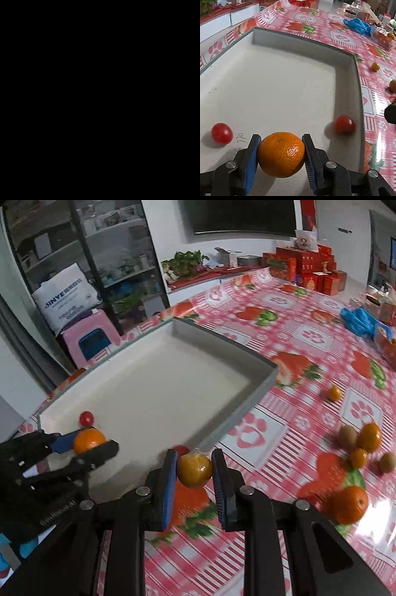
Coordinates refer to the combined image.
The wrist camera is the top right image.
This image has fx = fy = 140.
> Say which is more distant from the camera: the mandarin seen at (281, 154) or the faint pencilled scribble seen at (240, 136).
the faint pencilled scribble
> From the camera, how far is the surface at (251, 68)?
21.9 cm
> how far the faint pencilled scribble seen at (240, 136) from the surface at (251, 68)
12.1 cm
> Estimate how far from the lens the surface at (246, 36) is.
23.8 cm
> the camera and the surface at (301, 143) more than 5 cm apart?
yes
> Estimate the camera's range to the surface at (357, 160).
12.3 cm
